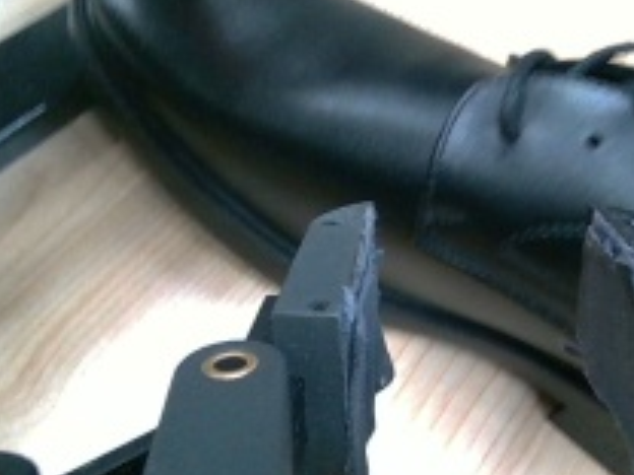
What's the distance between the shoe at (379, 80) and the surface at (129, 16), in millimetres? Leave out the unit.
77
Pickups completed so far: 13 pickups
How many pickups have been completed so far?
13 pickups have been completed so far.
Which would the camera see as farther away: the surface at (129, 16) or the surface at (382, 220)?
surface at (129, 16)
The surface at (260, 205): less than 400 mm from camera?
yes
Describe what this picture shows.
A close-up view from a gripper shows its dark jaws in front of a black lace-up shoe resting on a light wood-grain surface.
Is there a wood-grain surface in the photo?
Yes, a light wood-grain surface is visible.
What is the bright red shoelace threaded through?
The visible lace is black, not bright red, and it is threaded through the shoe's eyelets.
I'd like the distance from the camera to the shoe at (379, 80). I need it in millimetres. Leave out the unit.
173
